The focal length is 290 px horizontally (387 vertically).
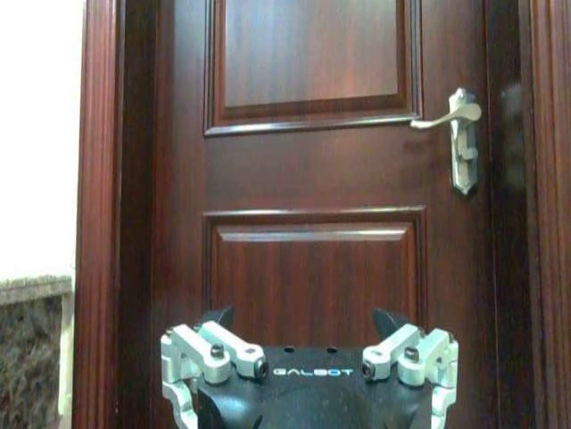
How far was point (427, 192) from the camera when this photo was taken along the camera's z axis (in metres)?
0.543

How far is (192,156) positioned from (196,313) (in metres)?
0.247

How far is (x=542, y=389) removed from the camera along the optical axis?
0.410 metres

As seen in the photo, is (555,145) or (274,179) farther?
(274,179)

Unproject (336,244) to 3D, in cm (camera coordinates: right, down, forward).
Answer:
(8.9, 4.0, 56.5)

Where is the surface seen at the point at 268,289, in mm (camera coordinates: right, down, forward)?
(-46, 109, 582)

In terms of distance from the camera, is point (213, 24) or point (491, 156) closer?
point (491, 156)

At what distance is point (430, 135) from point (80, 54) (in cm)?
68.9

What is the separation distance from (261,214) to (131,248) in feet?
0.845

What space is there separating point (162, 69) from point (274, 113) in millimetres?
265

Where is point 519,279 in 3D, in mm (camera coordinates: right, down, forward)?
(355, 73, 450)

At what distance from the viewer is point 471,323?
1.701 ft

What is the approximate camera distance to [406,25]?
566 mm

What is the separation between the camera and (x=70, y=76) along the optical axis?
569mm

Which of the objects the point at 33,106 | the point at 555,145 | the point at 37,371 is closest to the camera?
the point at 555,145

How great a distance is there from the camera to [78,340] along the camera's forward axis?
522mm

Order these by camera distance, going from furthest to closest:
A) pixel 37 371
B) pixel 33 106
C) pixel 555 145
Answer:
pixel 33 106, pixel 37 371, pixel 555 145

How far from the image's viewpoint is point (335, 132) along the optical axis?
0.576m

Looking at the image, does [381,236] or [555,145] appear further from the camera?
[381,236]

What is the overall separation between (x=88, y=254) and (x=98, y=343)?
12.2 cm

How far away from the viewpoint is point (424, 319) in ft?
1.748

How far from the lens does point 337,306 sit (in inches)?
22.04

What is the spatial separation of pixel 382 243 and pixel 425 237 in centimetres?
7.8
